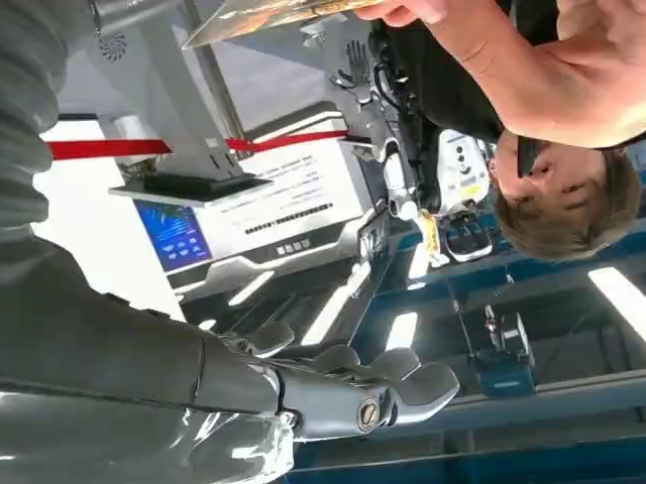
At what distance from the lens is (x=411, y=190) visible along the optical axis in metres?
1.950

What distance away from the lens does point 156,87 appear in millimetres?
1268

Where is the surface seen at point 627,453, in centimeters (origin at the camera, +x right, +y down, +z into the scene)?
(131.1, 91.2, 179.5)

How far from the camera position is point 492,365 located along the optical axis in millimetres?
2066

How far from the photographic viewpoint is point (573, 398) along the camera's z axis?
2025 millimetres

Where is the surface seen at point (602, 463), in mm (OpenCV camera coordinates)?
(1225, 973, 1834)

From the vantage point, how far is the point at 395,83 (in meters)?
1.948

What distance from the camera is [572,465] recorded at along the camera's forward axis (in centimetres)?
188.1

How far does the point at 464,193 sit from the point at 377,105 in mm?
552

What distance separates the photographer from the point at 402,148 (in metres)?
1.925

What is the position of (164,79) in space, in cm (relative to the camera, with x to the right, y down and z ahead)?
(-45.2, -46.6, 126.7)

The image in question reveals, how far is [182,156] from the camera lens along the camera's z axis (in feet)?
4.295

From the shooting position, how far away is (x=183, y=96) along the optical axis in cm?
131.9
